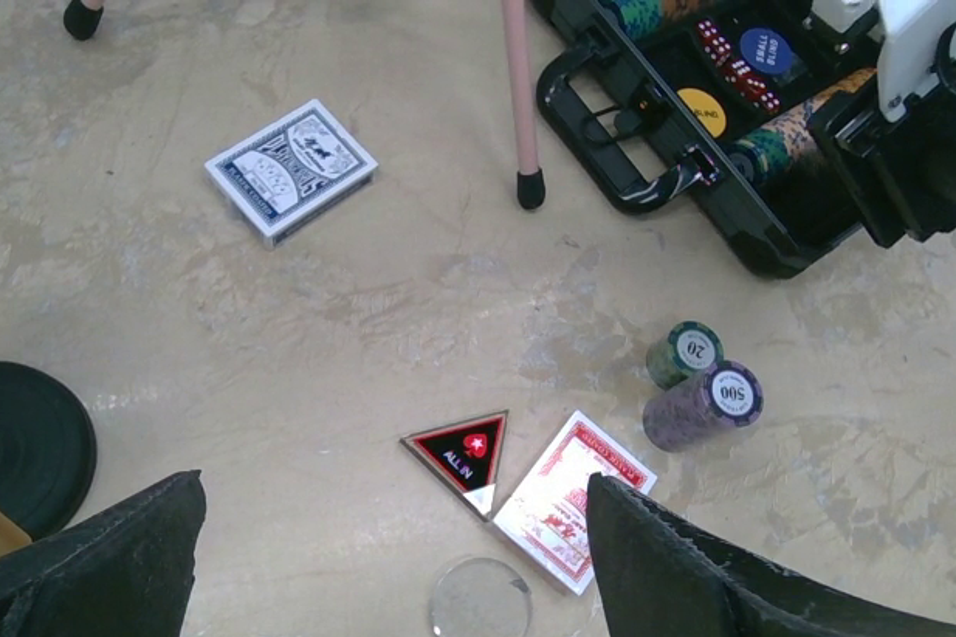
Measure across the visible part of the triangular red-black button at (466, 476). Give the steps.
Real span ≈ 5.2 cm
Edge pixels: (454, 425), (475, 510)
Span in pixels = √((475 − 454)² + (510 − 425)²) = 88 px
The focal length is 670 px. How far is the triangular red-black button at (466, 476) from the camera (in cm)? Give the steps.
Depth = focal length × real span ÷ span in pixels = 670 × 5.2 ÷ 88 = 39.6 cm
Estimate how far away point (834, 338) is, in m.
0.490
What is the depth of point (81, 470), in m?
0.350
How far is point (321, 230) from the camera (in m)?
0.436
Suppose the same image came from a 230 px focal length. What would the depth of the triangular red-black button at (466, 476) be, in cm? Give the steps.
Depth = focal length × real span ÷ span in pixels = 230 × 5.2 ÷ 88 = 13.6 cm
